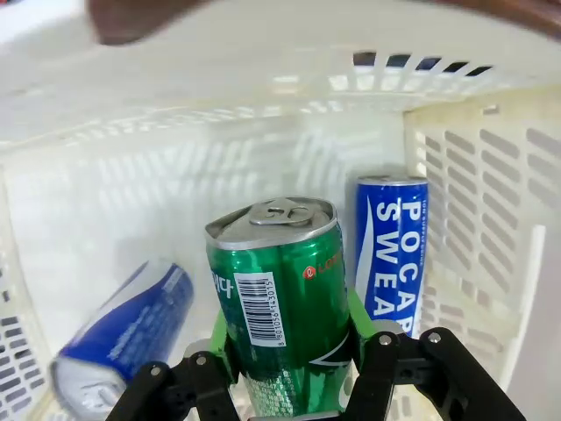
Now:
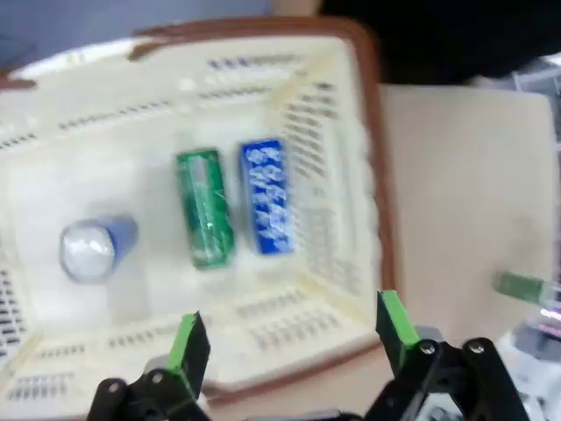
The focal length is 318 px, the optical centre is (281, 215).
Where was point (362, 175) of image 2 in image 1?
out of view
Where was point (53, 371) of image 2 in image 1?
out of view
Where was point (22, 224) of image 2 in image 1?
[31, 257]
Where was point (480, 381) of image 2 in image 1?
on the gripper
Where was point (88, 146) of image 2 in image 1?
[117, 159]
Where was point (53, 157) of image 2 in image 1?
[67, 170]
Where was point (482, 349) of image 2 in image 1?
on the gripper
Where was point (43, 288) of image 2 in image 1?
[62, 337]
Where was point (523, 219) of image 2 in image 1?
out of view
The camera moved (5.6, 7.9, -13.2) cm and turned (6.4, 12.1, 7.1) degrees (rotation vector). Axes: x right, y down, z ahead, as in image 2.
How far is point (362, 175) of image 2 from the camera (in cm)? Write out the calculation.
Same point in image 1: out of view, so can't triangulate
Estimated depth ~ 22.0 cm
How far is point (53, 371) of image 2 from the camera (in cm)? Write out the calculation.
Same point in image 1: out of view, so can't triangulate
Estimated depth ~ 23.1 cm
